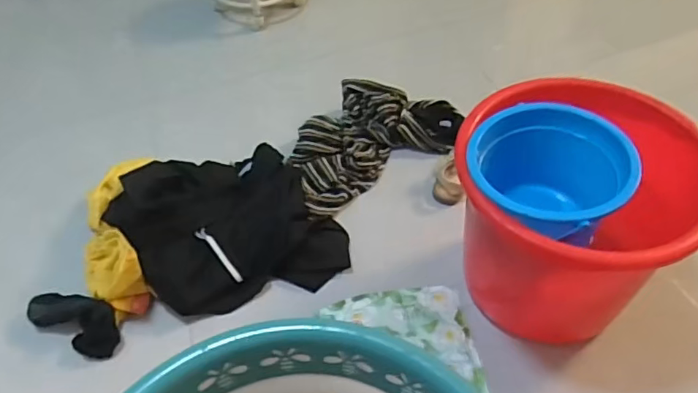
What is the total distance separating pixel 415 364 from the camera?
0.45 m

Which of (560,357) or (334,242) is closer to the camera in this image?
(560,357)

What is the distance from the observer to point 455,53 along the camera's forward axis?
228.5cm

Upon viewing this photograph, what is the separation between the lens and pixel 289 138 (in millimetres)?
1221

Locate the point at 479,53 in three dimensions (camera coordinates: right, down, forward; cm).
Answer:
(55.7, -61.1, 230.1)

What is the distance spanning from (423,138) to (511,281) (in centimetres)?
41.7

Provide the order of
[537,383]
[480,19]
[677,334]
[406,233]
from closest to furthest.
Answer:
[537,383] → [677,334] → [406,233] → [480,19]

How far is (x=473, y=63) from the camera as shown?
2295 mm

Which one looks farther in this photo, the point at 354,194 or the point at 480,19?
the point at 480,19

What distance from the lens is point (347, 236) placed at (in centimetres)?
101.8

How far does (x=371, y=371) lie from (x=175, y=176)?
2.173 ft

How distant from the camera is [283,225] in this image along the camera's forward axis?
98.3cm

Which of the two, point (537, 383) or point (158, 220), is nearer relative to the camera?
point (537, 383)

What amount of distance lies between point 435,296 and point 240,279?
33.5cm

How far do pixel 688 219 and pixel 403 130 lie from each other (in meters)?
0.56

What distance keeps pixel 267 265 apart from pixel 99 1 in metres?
1.38

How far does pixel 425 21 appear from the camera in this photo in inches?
83.81

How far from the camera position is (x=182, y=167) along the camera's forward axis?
3.430 ft

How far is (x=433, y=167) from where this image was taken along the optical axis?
111.0 cm

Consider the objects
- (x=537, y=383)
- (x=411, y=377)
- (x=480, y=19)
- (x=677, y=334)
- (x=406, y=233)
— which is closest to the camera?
(x=411, y=377)

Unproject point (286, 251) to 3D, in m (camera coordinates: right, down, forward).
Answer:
(-0.113, 0.099, 0.969)

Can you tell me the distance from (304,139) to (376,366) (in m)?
0.75

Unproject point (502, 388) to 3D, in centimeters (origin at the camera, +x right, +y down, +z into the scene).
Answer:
(23.7, 29.6, 83.5)
